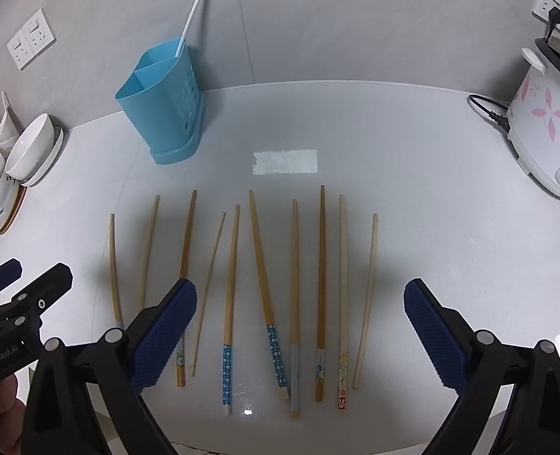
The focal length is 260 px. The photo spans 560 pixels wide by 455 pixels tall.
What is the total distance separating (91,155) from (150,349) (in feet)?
1.667

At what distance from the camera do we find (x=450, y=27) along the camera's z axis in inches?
10.12

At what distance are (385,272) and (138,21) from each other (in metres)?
0.522

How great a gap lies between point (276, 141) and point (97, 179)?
0.324 meters

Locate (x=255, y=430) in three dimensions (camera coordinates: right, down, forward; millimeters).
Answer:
(-29, 202, 198)

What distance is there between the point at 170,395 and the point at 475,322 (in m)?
0.344

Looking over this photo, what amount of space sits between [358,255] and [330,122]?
0.684 ft

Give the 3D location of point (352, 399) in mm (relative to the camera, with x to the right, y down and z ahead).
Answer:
(65, 168, 203)

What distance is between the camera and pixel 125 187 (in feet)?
1.147

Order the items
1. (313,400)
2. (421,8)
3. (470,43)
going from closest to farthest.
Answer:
(313,400)
(421,8)
(470,43)

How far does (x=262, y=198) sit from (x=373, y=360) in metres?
0.221

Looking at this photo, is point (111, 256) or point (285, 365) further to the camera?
point (111, 256)

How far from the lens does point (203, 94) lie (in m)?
0.406

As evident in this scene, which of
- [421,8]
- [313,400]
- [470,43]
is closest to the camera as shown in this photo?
[313,400]

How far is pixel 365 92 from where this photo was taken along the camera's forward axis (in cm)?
38.2

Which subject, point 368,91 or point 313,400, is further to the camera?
point 368,91

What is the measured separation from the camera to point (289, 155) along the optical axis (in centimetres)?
33.7

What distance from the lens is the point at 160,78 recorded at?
0.302 metres

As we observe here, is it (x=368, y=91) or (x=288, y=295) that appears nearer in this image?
(x=288, y=295)

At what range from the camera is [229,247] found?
0.945ft

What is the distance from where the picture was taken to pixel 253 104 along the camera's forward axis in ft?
1.290

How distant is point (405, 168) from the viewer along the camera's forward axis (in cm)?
30.9

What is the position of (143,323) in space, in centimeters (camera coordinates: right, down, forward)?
(-4.7, 3.3, 7.5)
